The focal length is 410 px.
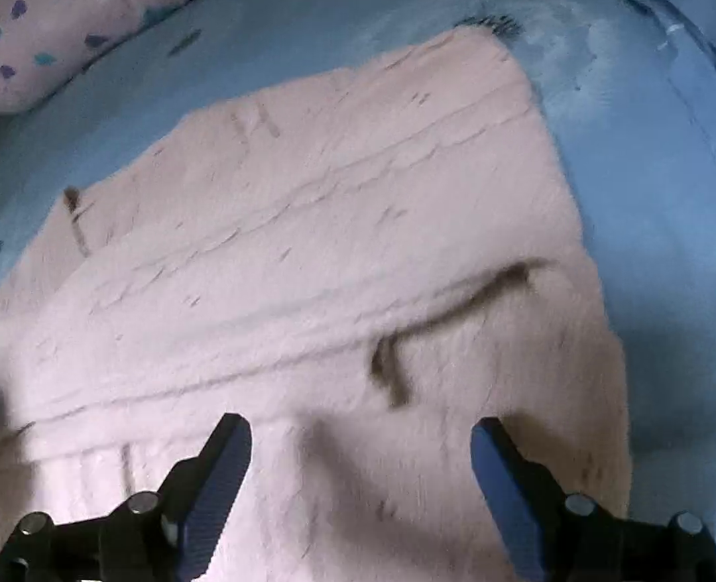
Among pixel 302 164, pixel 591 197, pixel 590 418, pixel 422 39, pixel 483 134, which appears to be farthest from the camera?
pixel 422 39

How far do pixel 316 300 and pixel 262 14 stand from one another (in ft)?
1.142

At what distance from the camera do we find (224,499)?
90 millimetres

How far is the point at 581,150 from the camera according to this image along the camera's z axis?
0.150 meters

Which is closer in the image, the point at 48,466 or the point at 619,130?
the point at 619,130

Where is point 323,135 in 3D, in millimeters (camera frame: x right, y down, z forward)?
(-17, -78, 193)

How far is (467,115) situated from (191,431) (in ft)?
0.616

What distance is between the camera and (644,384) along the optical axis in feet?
0.355

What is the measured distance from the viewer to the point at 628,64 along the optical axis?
0.158 metres

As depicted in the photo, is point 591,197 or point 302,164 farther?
point 302,164

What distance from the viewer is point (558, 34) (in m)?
0.183

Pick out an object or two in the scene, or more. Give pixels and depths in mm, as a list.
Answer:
- bed [259,13]: 342 mm

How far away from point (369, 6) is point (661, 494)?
353mm

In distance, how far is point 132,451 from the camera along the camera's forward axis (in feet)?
0.542

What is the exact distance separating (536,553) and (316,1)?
413 mm

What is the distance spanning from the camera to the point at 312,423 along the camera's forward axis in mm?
142

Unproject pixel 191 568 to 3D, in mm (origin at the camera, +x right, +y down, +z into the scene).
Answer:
(-35, 56, 64)

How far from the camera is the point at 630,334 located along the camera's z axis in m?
0.116
